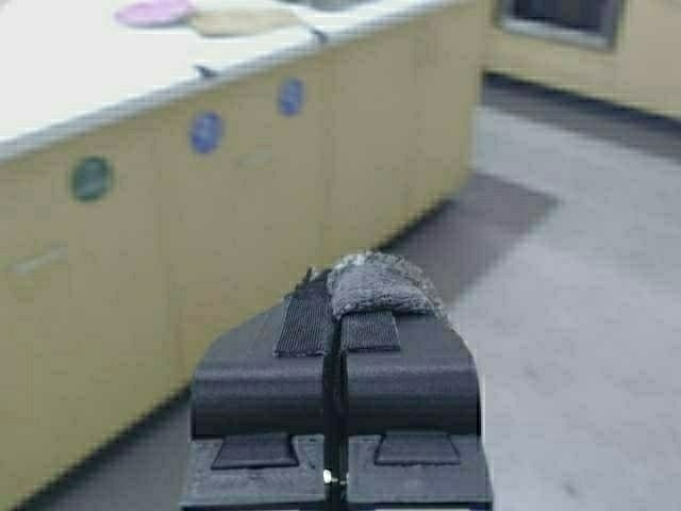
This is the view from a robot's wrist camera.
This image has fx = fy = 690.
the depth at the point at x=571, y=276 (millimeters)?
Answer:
roughly 2213 millimeters
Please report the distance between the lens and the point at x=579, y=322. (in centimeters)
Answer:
roughly 202.2 centimeters
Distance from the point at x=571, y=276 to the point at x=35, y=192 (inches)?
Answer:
roughly 64.0 inches
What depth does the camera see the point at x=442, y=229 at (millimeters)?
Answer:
roughly 2422 millimeters
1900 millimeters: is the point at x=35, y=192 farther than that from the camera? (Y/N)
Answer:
N
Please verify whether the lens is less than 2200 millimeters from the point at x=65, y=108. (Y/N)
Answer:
Y
